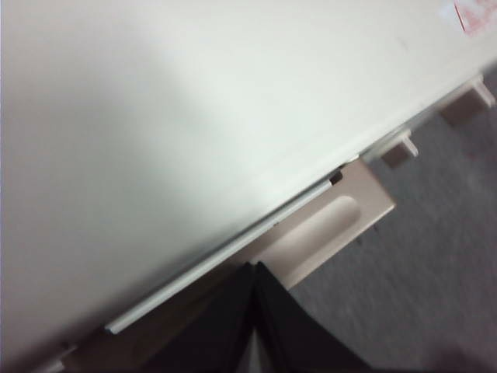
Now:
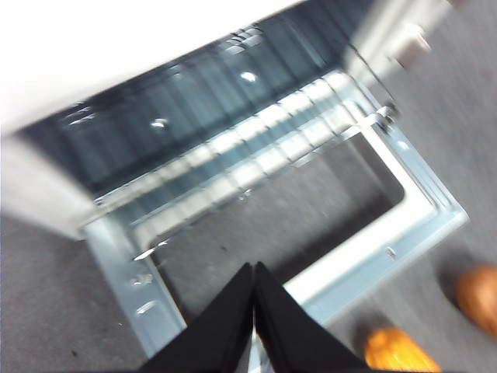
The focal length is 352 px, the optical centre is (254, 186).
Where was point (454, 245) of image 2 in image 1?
[448, 347]
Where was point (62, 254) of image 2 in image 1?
out of view
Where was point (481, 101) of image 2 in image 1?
[466, 178]
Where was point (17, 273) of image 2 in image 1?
out of view
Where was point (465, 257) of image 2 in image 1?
[460, 361]
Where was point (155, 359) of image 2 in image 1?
on the gripper
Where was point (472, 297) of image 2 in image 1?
out of view
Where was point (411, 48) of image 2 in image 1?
[399, 147]
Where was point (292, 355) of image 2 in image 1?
on the gripper
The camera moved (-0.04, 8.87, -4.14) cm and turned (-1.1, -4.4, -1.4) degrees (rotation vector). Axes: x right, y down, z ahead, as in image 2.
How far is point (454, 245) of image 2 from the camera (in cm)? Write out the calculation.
Match in image 1: (448, 347)
Lens distortion: small
Corrected for the turn = (448, 347) rotated by (1.1, 4.4, 1.4) degrees = (479, 351)
Shift in y = 351 - 245 = 106 px
Pixels from centre = 351 - 186 = 165 px
Depth = (focal length * move down - pixels from centre * move ahead) / shift = (352 * 8.87 - 165 * (-4.14)) / 106 = (3122.24 - (-683.1)) / 106 = 3805.34 / 106 = 35.9 cm
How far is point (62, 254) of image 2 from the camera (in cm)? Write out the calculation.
Match in image 1: out of view, so can't triangulate
Estimated depth ~ 31.1 cm
